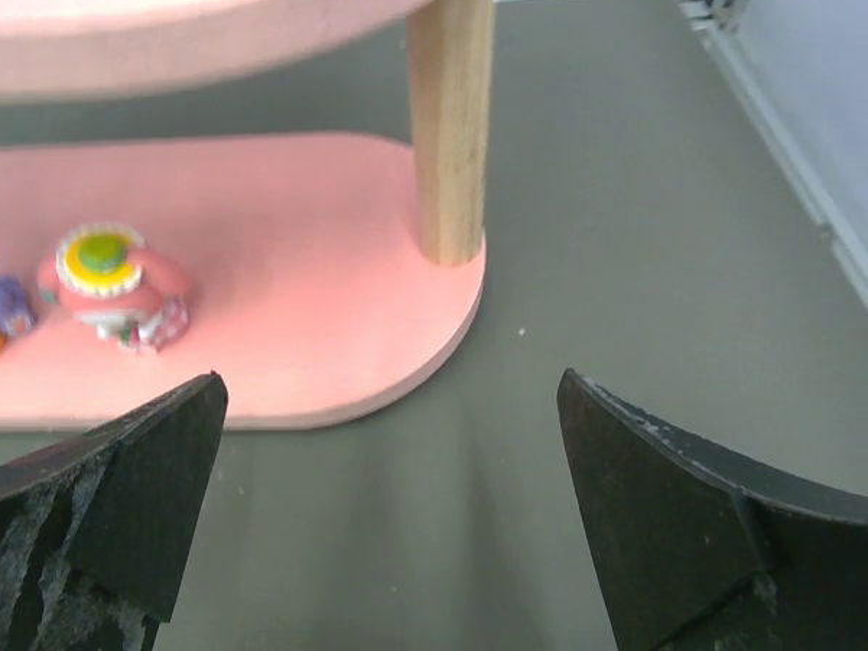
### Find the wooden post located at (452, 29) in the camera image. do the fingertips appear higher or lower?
In the camera image, the fingertips appear lower than the wooden post located at (452, 29).

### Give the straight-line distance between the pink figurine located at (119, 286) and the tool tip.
5.0 inches from the fingertips.

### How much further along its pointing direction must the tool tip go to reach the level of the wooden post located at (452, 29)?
3.9 inches more.

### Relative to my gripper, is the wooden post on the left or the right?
The answer is right.

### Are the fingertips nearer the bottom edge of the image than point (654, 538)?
No.

